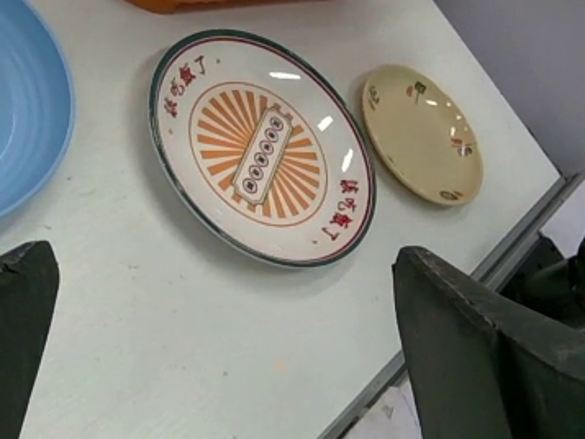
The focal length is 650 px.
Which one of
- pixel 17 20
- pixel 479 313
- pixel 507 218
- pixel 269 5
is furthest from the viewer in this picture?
pixel 507 218

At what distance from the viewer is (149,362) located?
0.372 meters

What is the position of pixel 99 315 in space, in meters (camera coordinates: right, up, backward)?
(-0.111, -0.055, -0.365)

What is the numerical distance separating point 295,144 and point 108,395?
0.827ft

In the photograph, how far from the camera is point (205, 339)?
400mm

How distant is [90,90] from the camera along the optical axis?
42.3 cm

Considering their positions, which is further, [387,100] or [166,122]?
[387,100]

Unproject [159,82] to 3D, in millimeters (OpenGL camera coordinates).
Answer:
(-93, 95, -439)

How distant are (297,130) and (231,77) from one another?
6.9 centimetres

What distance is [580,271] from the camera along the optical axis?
1.745 feet

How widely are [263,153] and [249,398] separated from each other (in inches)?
7.31

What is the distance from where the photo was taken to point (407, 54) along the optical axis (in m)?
0.684

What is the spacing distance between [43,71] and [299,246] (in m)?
0.213

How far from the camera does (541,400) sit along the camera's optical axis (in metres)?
0.078

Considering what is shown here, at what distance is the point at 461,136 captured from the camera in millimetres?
657

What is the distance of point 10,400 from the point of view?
122 millimetres

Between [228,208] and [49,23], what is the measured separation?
178 mm

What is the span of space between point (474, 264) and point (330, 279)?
0.587 ft

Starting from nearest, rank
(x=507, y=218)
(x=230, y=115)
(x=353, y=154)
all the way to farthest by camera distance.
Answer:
1. (x=230, y=115)
2. (x=353, y=154)
3. (x=507, y=218)

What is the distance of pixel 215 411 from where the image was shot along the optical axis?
385 millimetres

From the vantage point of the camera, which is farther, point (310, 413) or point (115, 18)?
point (115, 18)

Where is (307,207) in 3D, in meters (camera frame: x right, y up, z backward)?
(0.011, 0.010, -0.497)

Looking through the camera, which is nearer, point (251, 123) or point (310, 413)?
point (310, 413)
